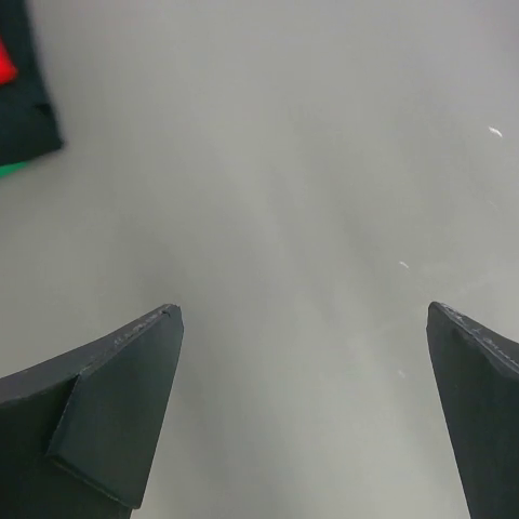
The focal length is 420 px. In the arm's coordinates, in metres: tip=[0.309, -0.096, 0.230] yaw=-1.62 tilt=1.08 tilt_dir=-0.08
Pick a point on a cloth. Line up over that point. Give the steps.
Cloth: at (2, 124)
Where the gripper would land: (295, 334)
Gap right in the picture ≈ -0.217 m
Gap up in the picture ≈ 0.152 m
Picture right, in the arm's axes = (cos(yaw), sin(yaw)) = (cos(-1.62), sin(-1.62)) = (-0.049, -0.999)
Picture up, in the arm's axes = (-sin(yaw), cos(yaw)) = (0.999, -0.049)
Move = gap right · picture right + gap up · picture up = -0.217 · (-0.049, -0.999) + 0.152 · (0.999, -0.049) = (0.162, 0.209) m
Target = tip + move = (0.309, -0.096) + (0.162, 0.209) = (0.471, 0.113) m
Length of the move = √(0.162² + 0.209²) = 0.264 m
Lined up before moving (within 0.02 m)? 0.264 ≥ 0.02, so no
